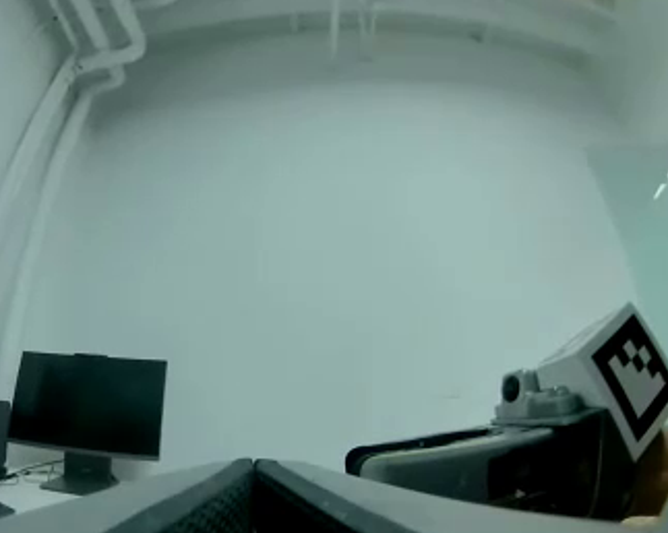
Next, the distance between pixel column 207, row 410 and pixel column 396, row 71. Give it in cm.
224.6 centimeters
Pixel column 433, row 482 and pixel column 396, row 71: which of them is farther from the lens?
pixel column 396, row 71
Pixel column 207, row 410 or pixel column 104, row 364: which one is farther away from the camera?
pixel column 207, row 410
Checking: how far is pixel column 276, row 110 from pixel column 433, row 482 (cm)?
192.4 centimeters
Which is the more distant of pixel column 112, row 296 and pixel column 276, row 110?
pixel column 276, row 110
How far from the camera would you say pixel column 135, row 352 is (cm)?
106.9 centimeters
